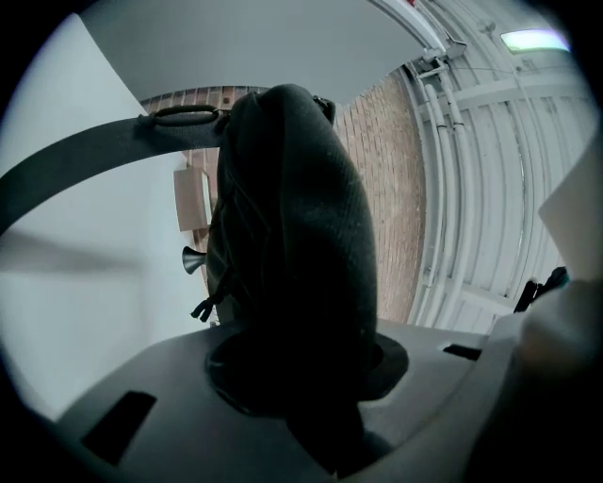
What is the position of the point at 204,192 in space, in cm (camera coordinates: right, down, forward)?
(-33.0, -15.9, 41.6)

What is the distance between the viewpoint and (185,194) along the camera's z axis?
0.365 m

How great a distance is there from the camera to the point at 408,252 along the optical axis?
108.2cm

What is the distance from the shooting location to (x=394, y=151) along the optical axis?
32.81 inches

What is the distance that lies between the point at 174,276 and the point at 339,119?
3.335 feet

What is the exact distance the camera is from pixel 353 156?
27.98 inches

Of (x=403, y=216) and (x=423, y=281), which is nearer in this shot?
(x=403, y=216)

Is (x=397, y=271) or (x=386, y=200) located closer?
(x=386, y=200)

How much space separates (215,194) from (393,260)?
122.3 cm

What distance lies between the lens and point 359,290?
67mm

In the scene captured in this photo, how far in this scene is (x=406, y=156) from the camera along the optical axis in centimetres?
89.8

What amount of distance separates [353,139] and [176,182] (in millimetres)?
873

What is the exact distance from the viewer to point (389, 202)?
0.878 meters

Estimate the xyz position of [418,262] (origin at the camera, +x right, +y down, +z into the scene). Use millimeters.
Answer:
(1194, 237, 1215)

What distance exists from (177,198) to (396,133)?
4.558 feet

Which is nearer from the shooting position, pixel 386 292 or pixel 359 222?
pixel 359 222

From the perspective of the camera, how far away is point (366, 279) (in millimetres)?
66
